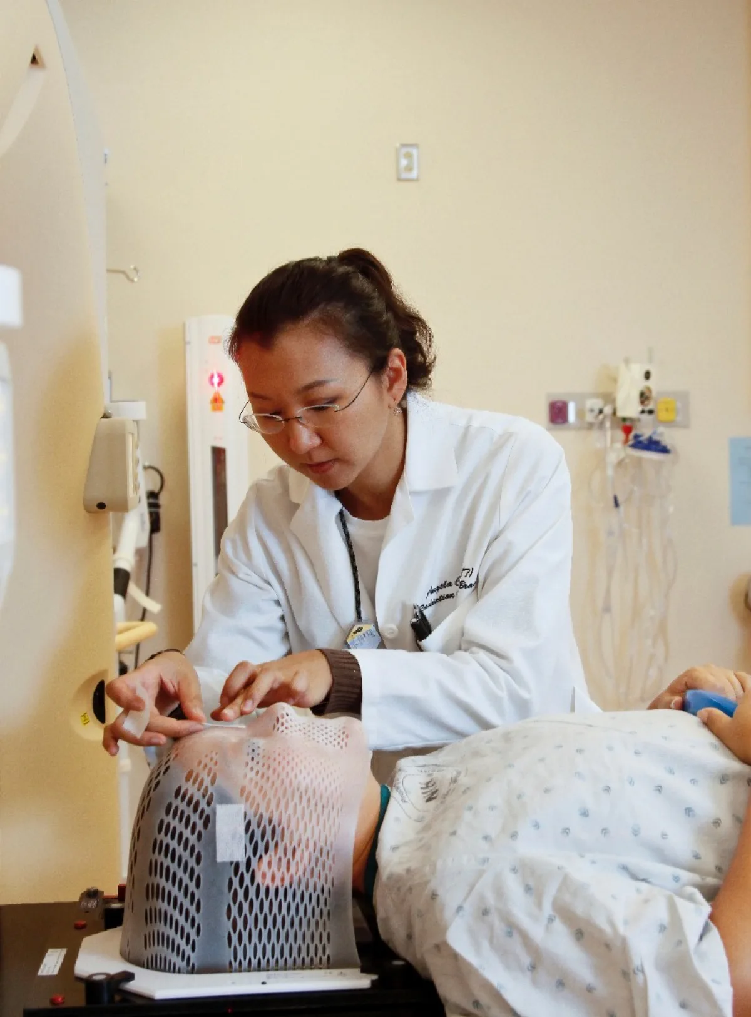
1. Can I get the width of the thermoplastic mesh mask @ (x=248, y=848)?
0.26 m.
2. What is the depth value of the black lanyard @ (x=353, y=565)?
1.95 m.
